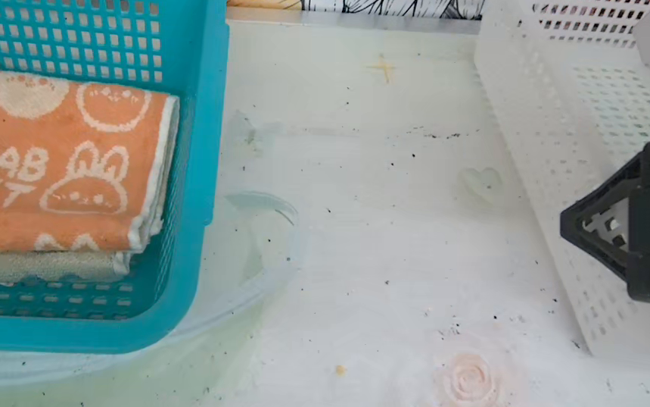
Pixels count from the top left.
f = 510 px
Seen from the camera, the surface at <418, 392> lies at a depth of 336 mm.
Measured in 3D, the distance from the surface at <453, 233> to the surface at <418, 392> is 120 mm.
As for the surface at <62, 346> and the surface at <387, 118>, the farther away is the surface at <387, 118>.
In the real scene, the surface at <387, 118> and the surface at <62, 346> are separated by 317 mm, point to point.
The camera is separated from the surface at <345, 14> by 538 mm.
In the real scene, the surface at <174, 121> and the surface at <163, 248> are separated by 81 mm, point to point.
Along the optical axis, the surface at <453, 233> lies beyond the surface at <163, 248> by 79 mm.
